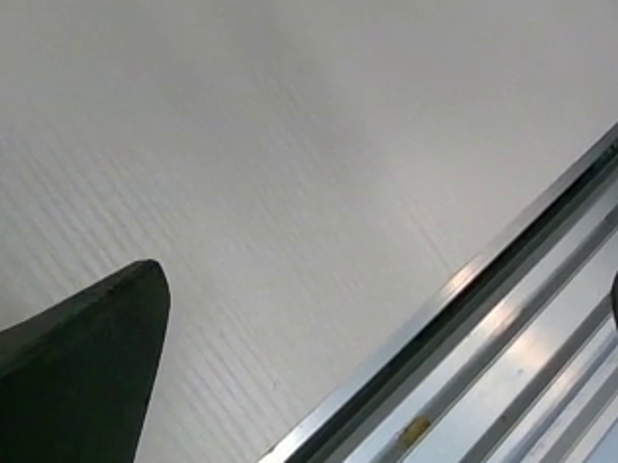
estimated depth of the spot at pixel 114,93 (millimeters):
281
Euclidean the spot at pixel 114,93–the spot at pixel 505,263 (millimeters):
181
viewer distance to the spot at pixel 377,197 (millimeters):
318
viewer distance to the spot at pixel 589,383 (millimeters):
353
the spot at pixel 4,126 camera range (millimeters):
266
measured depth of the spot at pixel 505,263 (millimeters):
342
